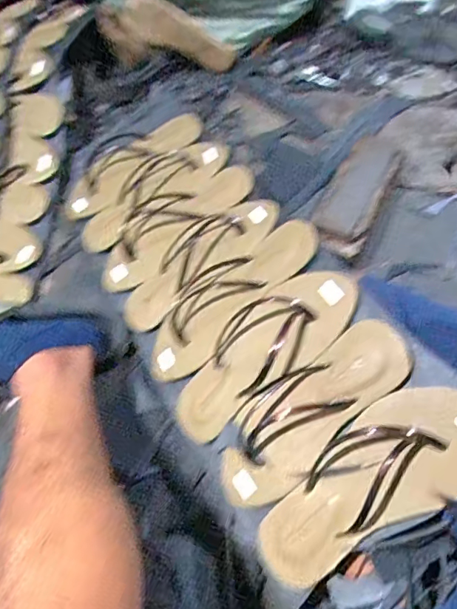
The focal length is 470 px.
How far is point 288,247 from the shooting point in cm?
53.6

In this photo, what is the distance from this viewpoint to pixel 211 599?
482mm

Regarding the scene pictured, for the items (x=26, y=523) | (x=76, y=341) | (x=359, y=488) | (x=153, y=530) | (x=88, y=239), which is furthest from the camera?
(x=88, y=239)

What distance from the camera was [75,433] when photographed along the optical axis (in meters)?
0.448

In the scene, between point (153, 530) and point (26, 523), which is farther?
point (153, 530)

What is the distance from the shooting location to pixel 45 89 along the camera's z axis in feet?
2.589

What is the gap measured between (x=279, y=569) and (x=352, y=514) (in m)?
0.090

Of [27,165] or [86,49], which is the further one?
[86,49]

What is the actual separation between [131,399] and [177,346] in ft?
0.314

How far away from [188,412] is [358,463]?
192mm

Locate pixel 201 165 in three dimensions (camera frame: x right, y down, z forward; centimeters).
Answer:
(-4.0, -20.4, 69.2)

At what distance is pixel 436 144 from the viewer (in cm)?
79.7

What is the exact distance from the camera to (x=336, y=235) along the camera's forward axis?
2.121 ft

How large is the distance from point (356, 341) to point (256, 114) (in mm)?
561

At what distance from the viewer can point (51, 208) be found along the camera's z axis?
75.1 centimetres

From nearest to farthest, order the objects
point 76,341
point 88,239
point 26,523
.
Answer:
point 26,523
point 76,341
point 88,239

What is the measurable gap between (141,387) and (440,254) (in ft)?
1.484

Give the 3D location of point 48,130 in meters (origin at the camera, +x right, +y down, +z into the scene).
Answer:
(-0.294, -0.285, 0.770)

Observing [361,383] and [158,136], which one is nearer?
[361,383]

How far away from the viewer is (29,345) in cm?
58.8

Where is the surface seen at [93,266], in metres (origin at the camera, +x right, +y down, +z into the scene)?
(-0.197, -0.056, 0.689)

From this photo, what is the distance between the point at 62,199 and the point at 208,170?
0.260 meters

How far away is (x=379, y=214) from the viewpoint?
675 mm
